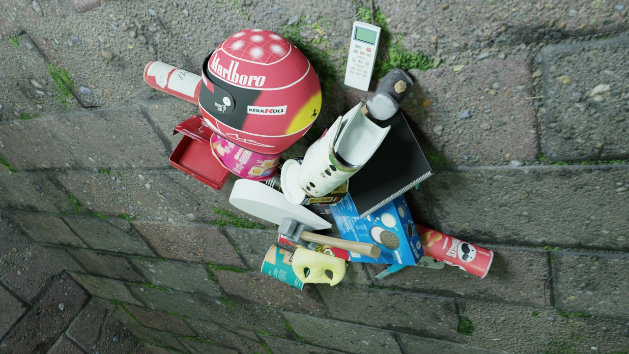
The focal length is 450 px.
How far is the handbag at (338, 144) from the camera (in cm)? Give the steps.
Endpoints: (372, 121), (305, 193)
Real span ~ 19.2 cm
Span in the image = sqrt((372 - 305)**2 + (193 - 121)**2) = 98 px
Distance from the camera = focal length * real span / span in the image = 450 * 19.2 / 98 = 88.2 cm
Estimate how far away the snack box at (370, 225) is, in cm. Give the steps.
Endpoints: (329, 205), (423, 254)
Real span ~ 25.5 cm
Span in the image = sqrt((423 - 329)**2 + (254 - 205)**2) = 106 px
Distance from the camera = focal length * real span / span in the image = 450 * 25.5 / 106 = 108.3 cm
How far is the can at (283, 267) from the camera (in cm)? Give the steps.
Endpoints: (261, 265), (303, 284)
Real span ~ 14.9 cm
Span in the image = sqrt((303 - 261)**2 + (284 - 265)**2) = 46 px
Distance from the camera = focal length * real span / span in the image = 450 * 14.9 / 46 = 145.8 cm
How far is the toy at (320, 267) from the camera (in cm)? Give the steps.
Endpoints: (292, 260), (344, 275)
Real span ~ 16.5 cm
Span in the image = sqrt((344 - 292)**2 + (275 - 260)**2) = 54 px
Distance from the camera = focal length * real span / span in the image = 450 * 16.5 / 54 = 137.5 cm
